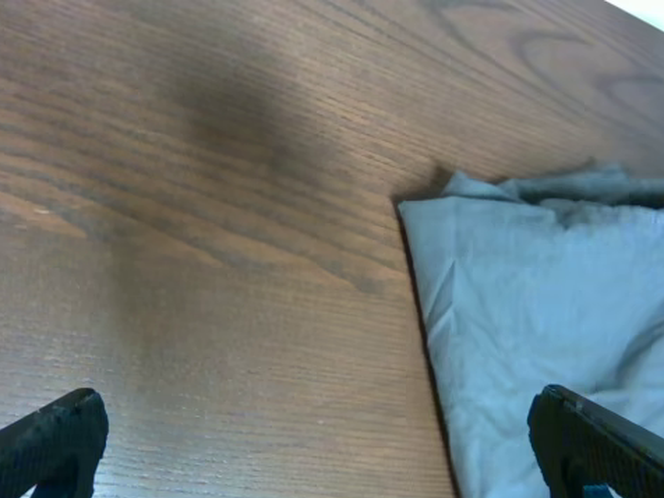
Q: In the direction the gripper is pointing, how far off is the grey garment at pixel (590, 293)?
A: approximately 23.8 centimeters
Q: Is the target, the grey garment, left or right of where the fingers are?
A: right
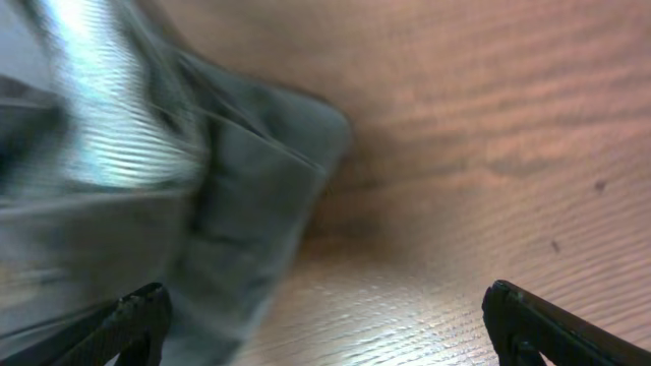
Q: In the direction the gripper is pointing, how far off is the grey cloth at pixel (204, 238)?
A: approximately 6.4 centimeters
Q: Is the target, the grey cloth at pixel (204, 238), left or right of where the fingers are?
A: left
